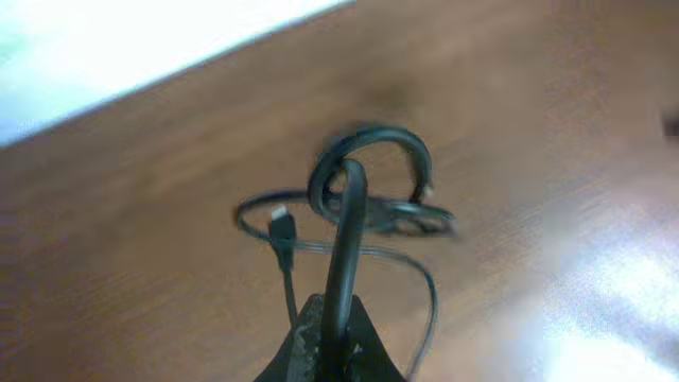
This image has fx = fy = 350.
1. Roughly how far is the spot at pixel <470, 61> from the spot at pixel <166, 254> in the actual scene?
48.9 centimetres
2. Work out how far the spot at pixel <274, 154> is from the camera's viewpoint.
46.0 centimetres
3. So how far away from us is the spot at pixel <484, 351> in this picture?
41.5 centimetres
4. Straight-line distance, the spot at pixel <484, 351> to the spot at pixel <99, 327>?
47.0 centimetres
